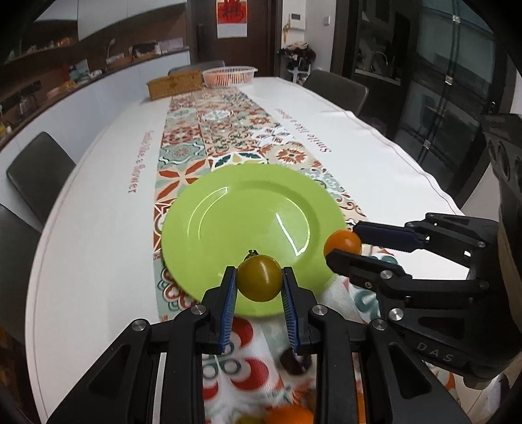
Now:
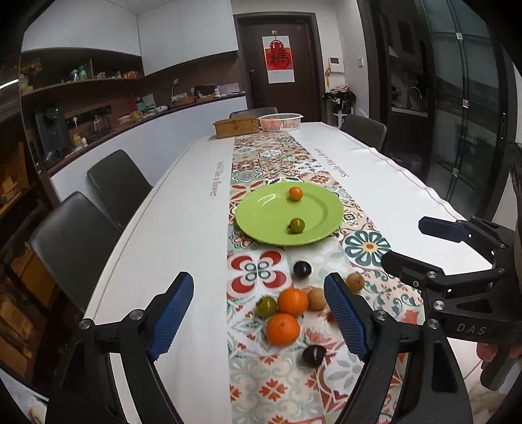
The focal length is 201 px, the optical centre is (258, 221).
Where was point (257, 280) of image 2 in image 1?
[221, 378]
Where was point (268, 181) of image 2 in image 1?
[212, 161]
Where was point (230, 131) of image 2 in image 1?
[166, 91]
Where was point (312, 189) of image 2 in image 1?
[285, 176]
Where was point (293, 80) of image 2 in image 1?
[245, 35]
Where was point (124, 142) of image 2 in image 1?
[49, 122]
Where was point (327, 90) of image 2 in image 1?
[283, 46]
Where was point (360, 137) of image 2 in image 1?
[331, 98]
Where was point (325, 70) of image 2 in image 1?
[283, 25]
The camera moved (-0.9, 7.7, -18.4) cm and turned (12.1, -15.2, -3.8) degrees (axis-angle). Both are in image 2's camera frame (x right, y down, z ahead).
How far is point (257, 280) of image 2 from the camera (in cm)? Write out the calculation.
In image 1: (221, 378)
Lens distortion: too large to triangulate
Estimated depth ≈ 29.4 cm
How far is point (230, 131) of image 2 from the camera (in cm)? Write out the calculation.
In image 1: (166, 91)
Lens distortion: too large to triangulate
Estimated depth ≈ 107.4 cm
